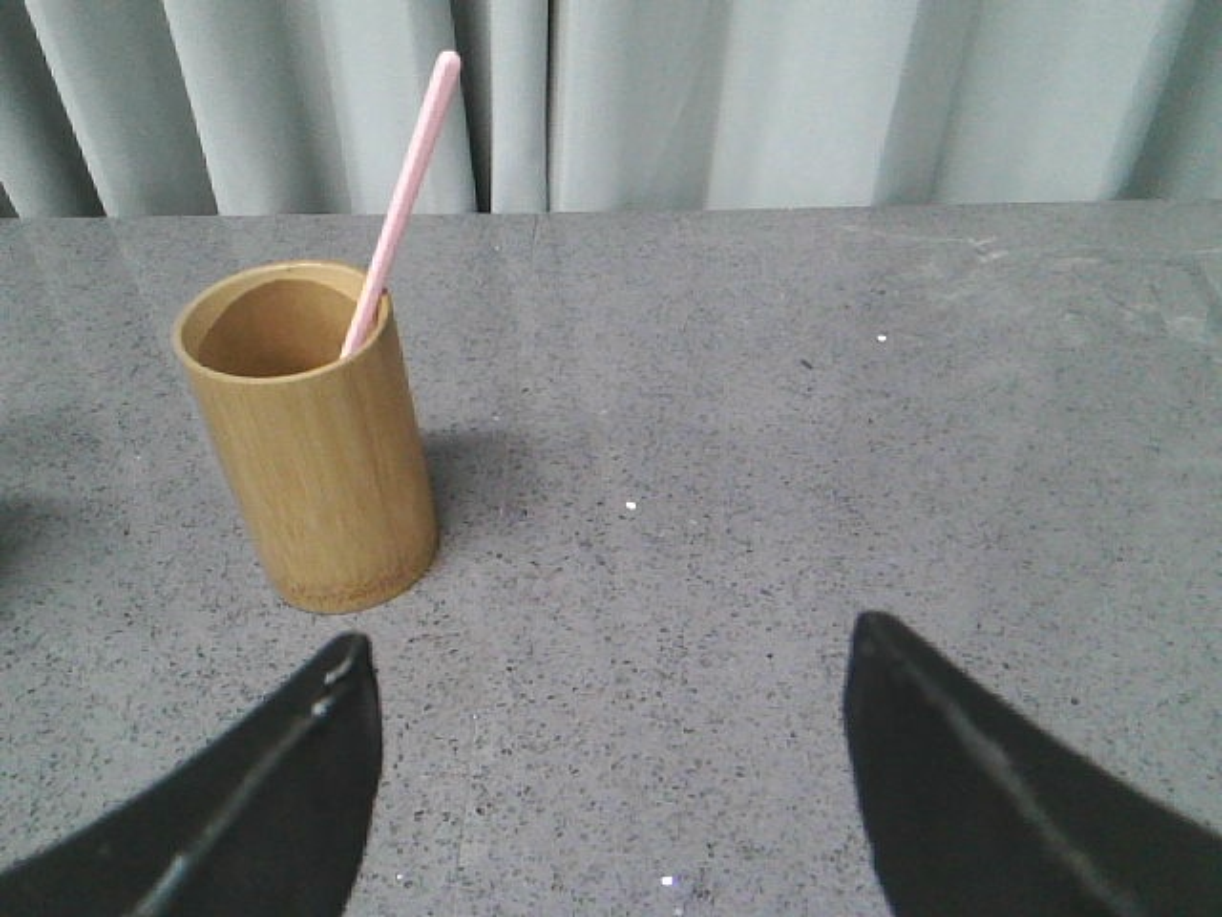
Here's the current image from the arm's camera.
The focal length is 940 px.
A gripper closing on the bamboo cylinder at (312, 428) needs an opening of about 0.074 m.
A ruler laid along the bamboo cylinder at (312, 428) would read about 0.148 m.
